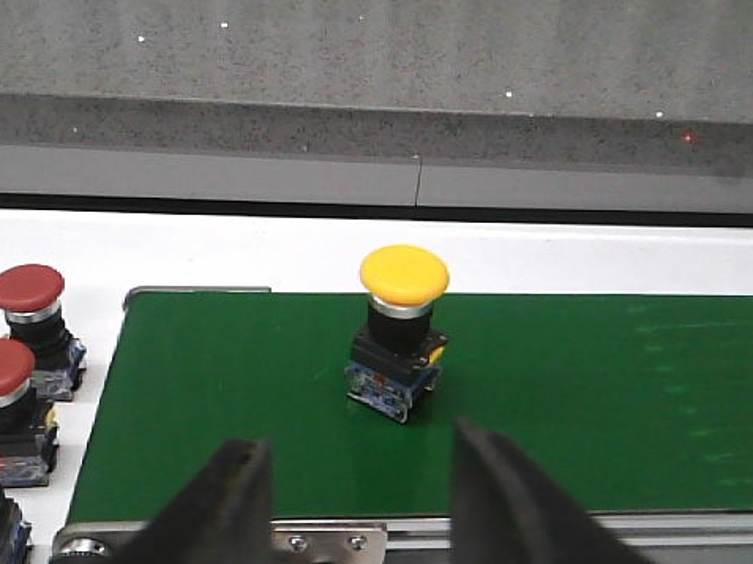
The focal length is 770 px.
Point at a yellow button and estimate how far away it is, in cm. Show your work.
Location: (408, 277)
Edge pixels: (360, 275), (447, 275)
Apparent size = 447 − 360 = 87 px
True size ≈ 3.6 cm
Depth = focal length × true size / apparent size = 770 × 3.6 / 87 = 31.9 cm
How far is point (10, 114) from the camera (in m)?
0.56
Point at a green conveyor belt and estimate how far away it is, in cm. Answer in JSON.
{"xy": [657, 403], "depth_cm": 37.4}
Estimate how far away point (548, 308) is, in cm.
42.9
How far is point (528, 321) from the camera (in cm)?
42.0
